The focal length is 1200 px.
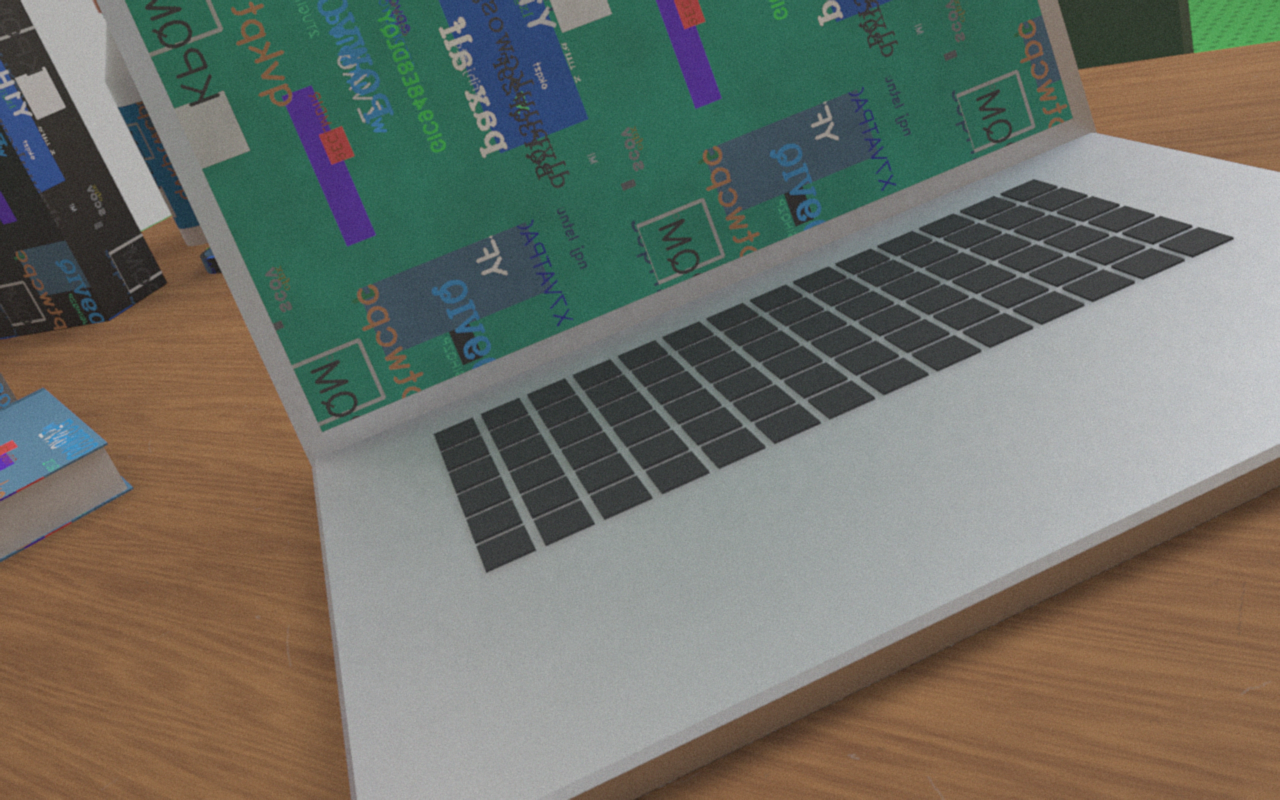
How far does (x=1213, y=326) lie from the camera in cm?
34.7

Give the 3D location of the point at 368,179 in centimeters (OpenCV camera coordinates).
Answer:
(-10.4, -8.4, 45.7)

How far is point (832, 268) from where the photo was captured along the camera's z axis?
0.47m

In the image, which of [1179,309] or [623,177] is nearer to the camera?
[1179,309]

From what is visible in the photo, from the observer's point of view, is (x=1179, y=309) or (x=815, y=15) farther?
(x=815, y=15)

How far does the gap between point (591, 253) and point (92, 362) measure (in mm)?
418

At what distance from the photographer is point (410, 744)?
0.956ft

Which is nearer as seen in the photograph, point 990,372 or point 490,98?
point 990,372

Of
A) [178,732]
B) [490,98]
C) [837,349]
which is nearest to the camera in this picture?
[178,732]

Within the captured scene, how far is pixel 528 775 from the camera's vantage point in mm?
269

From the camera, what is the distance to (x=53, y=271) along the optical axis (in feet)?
2.69

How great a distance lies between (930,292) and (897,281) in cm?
2.0

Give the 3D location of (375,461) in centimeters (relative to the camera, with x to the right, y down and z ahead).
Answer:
(-9.9, 2.3, 44.7)

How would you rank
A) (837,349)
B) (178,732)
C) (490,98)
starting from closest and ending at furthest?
(178,732) < (837,349) < (490,98)

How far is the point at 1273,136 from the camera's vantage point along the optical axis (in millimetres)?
485

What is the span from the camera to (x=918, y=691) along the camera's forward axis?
0.889 feet

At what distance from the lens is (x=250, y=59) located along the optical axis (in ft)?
1.45

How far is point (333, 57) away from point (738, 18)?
0.16 meters

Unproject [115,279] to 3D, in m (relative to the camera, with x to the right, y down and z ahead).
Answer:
(-0.365, -0.084, 0.832)

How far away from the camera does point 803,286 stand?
1.525 feet

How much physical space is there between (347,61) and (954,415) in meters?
0.26

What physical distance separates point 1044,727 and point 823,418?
0.14m

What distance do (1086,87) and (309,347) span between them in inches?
16.26
